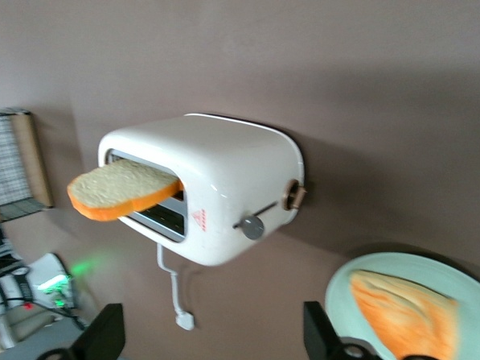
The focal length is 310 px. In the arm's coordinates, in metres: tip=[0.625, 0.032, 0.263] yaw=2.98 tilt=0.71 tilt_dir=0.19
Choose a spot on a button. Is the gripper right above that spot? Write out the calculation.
Button: at (252, 227)
Where the gripper would land: (374, 174)
Gap right in the picture ≈ -0.065 m
Gap up in the picture ≈ -0.027 m
Picture right, in the arm's axes = (cos(yaw), sin(yaw)) = (cos(2.98), sin(2.98)) = (-0.987, 0.161)
Picture up, in the arm's axes = (-sin(yaw), cos(yaw)) = (-0.161, -0.987)
Move = gap right × picture right + gap up × picture up = -0.065 × (-0.987, 0.161) + (-0.027) × (-0.161, -0.987) = (0.069, 0.016) m
Target = tip + move = (0.625, 0.032) + (0.069, 0.016) = (0.694, 0.048) m
Length of the move = √(0.069² + 0.016²) = 0.071 m
Lined up (within 0.02 m)? 0.071 ≥ 0.02, so no
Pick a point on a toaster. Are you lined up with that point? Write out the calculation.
Toaster: at (216, 185)
Where the gripper would land: (374, 174)
Gap right in the picture ≈ -0.096 m
Gap up in the picture ≈ 0.012 m, ignoring height (the point only appears below the landing spot because of the viewpoint)
Picture right, in the arm's axes = (cos(yaw), sin(yaw)) = (cos(2.98), sin(2.98)) = (-0.987, 0.161)
Picture up, in the arm's axes = (-sin(yaw), cos(yaw)) = (-0.161, -0.987)
Move = gap right × picture right + gap up × picture up = -0.096 × (-0.987, 0.161) + 0.012 × (-0.161, -0.987) = (0.093, -0.027) m
Target = tip + move = (0.625, 0.032) + (0.093, -0.027) = (0.718, 0.005) m
Length of the move = √(0.093² + (-0.027)²) = 0.097 m
Lined up (within 0.02 m)? 0.097 ≥ 0.02, so no
